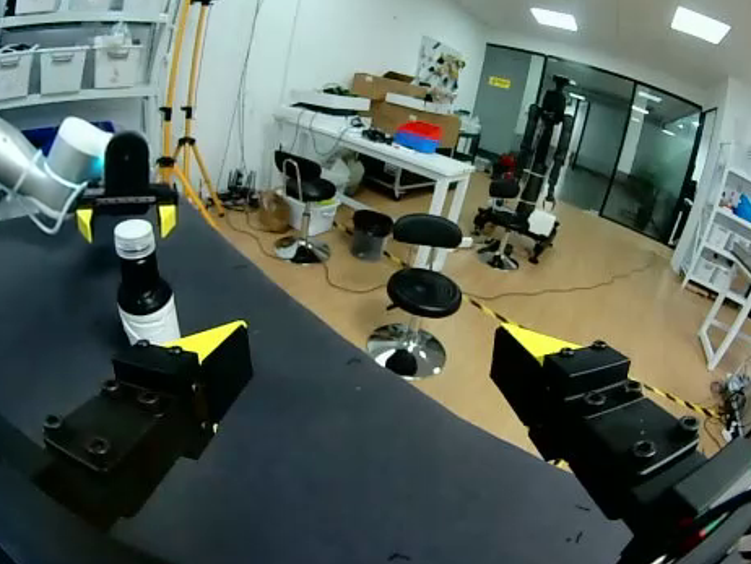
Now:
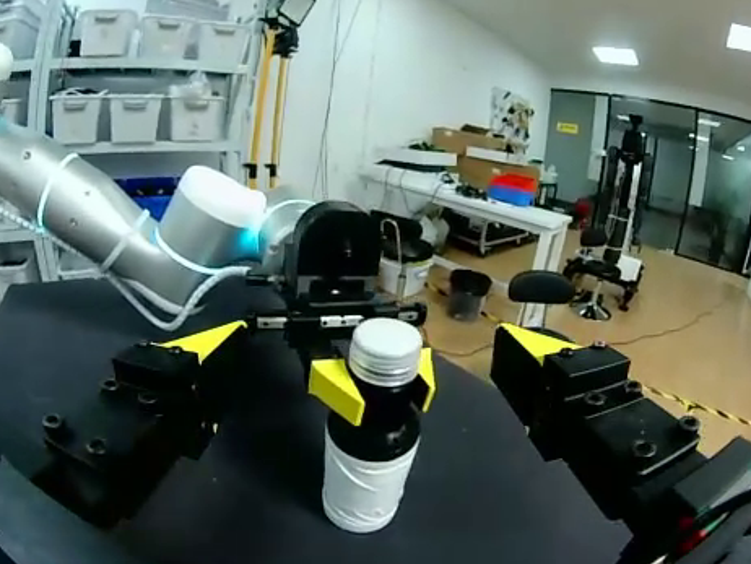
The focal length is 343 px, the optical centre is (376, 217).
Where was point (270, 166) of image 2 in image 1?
[186, 109]
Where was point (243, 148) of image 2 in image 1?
[159, 93]
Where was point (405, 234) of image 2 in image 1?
[306, 174]
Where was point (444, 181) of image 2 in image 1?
[353, 125]
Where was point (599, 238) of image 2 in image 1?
[510, 190]
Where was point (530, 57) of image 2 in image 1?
[467, 11]
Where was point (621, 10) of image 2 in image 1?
out of view
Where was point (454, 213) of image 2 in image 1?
[368, 157]
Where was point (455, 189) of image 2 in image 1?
[362, 133]
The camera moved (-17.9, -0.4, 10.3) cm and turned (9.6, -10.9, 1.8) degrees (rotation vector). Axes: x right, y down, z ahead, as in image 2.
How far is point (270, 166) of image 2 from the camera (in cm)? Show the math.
Same point in image 1: (186, 109)
Lens distortion: too large to triangulate
Estimated depth: about 195.9 cm
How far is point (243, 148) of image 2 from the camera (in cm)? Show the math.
Same point in image 1: (159, 93)
Lens distortion: too large to triangulate
Estimated depth: about 175.4 cm
